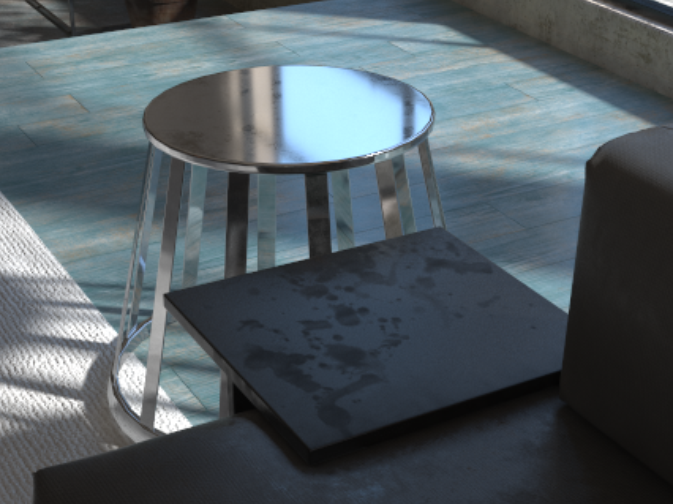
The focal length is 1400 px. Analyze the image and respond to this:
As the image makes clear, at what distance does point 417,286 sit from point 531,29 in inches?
96.9

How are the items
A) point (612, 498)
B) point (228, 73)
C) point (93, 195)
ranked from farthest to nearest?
point (93, 195) → point (228, 73) → point (612, 498)

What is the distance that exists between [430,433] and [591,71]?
2457 millimetres

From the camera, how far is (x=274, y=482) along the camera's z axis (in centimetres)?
145

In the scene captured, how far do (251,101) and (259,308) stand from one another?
54cm

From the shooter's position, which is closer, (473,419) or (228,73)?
(473,419)

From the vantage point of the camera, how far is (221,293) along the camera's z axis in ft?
5.95

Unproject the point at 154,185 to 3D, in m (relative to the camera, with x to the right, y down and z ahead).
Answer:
(-0.30, -0.11, 2.30)

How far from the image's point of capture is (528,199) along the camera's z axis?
3041mm

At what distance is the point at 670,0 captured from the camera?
3.65m

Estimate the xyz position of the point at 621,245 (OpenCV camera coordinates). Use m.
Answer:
(0.29, -0.01, 1.42)

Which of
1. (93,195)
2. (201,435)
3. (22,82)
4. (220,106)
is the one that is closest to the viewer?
(201,435)

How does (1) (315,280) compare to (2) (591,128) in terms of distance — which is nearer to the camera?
(1) (315,280)

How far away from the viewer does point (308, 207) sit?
200 cm

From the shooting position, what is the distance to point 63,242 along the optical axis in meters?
2.88

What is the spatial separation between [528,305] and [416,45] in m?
2.39

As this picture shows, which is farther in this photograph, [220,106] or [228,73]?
[228,73]

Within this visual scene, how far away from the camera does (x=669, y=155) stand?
4.71ft

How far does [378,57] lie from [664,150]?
8.39 feet

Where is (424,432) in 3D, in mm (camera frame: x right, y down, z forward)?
(98, 199, 1557)

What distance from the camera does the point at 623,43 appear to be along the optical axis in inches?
148

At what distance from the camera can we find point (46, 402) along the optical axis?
2324mm

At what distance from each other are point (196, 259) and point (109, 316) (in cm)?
20
